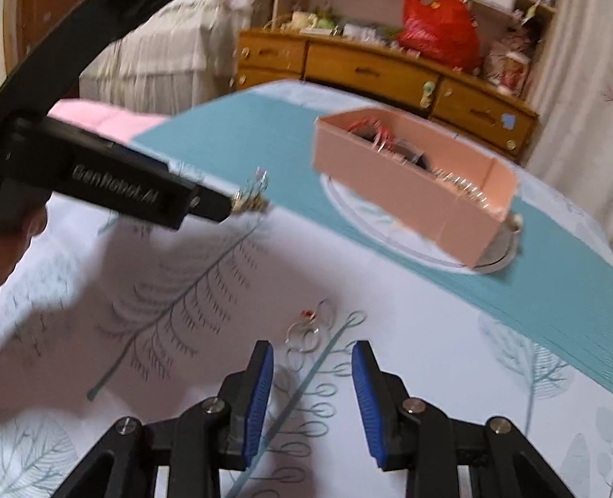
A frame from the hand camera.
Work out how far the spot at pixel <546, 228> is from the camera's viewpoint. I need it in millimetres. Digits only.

267

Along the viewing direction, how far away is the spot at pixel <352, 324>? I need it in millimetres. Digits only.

156

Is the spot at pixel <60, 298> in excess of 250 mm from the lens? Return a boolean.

false

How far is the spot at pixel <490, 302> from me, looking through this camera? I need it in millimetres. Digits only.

177

